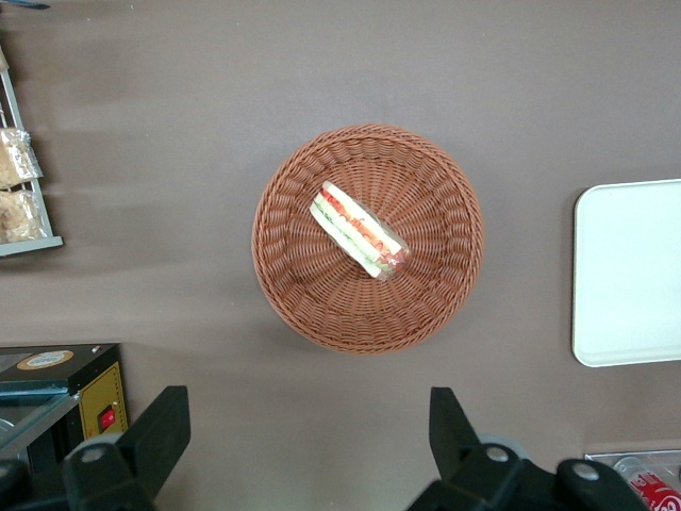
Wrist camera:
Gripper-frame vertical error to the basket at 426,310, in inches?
3.2 in down.
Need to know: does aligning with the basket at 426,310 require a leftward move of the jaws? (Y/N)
N.
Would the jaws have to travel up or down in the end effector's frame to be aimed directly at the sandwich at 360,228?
Up.
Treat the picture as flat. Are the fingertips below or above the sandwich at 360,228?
Below.
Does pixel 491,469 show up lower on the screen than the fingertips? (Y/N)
Y.
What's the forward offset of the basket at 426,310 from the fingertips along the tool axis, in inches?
15.3 in.
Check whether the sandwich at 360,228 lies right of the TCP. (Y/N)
Y.
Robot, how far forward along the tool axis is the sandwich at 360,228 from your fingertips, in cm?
32.2 cm.
